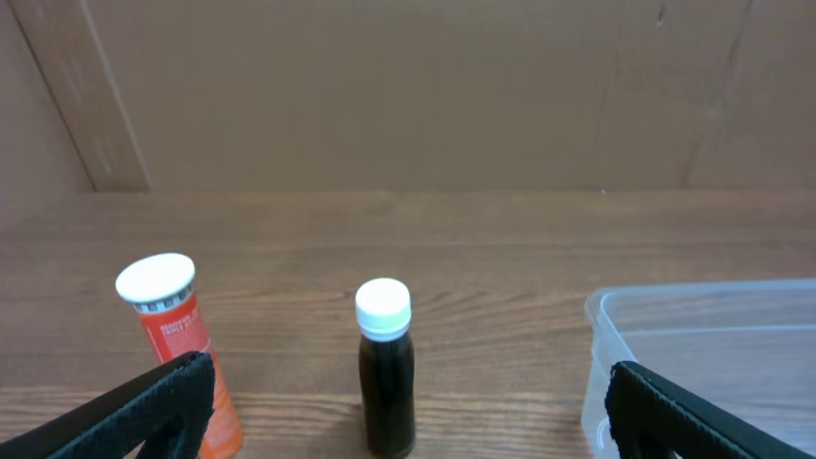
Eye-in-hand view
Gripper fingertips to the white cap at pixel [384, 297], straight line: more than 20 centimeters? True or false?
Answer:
False
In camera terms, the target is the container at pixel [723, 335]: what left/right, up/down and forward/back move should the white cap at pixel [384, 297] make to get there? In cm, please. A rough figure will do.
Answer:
Right 22 centimeters, down 3 centimeters, forward 5 centimeters
